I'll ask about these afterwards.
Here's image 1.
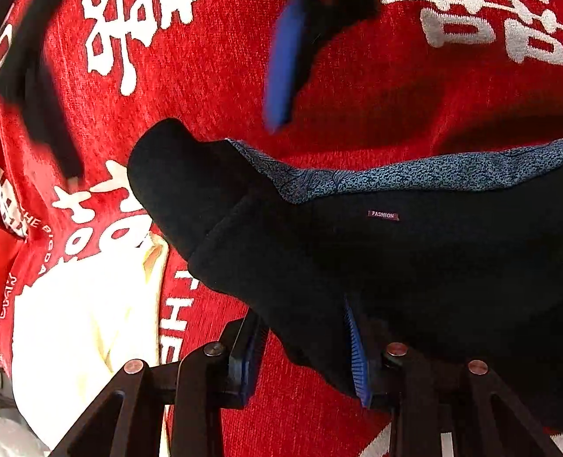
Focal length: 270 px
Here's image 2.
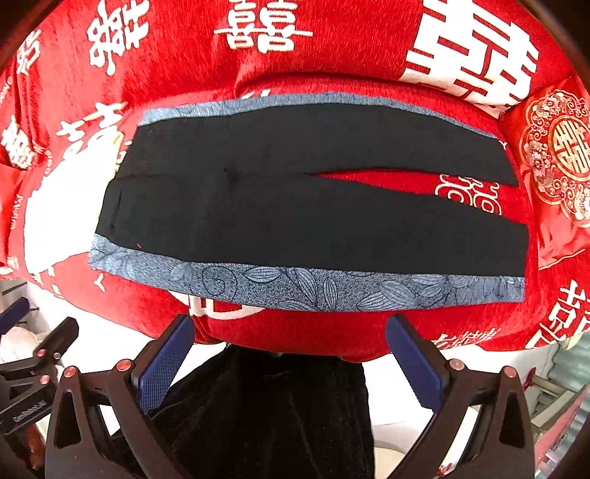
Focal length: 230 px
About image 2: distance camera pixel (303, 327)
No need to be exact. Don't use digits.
twelve inches
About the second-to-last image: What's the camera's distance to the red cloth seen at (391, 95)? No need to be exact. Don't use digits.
eight inches
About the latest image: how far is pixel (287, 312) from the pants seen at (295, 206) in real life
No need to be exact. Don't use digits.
six inches
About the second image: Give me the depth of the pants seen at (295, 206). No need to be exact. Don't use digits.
twelve inches
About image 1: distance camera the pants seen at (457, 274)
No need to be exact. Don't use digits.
five inches
